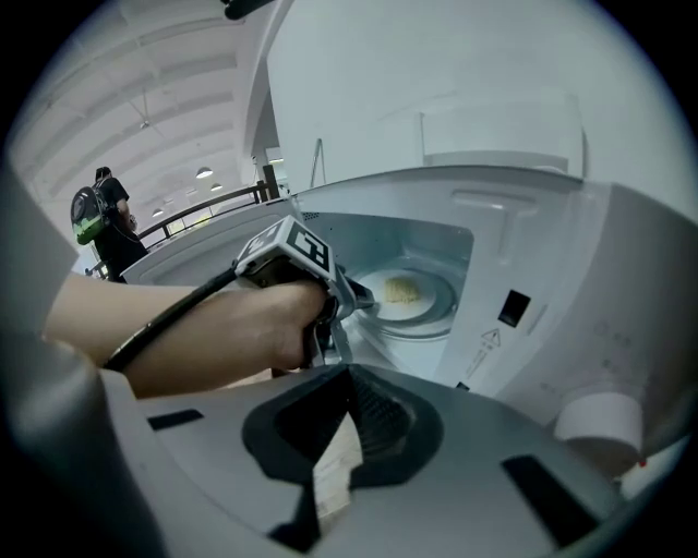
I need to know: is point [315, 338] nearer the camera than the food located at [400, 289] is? yes
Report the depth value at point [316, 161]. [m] ~0.740 metres
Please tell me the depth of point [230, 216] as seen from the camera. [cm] ~22.4 centimetres
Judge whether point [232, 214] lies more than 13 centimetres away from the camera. yes
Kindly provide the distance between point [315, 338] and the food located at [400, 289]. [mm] ~200 millimetres
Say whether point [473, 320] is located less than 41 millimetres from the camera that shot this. no
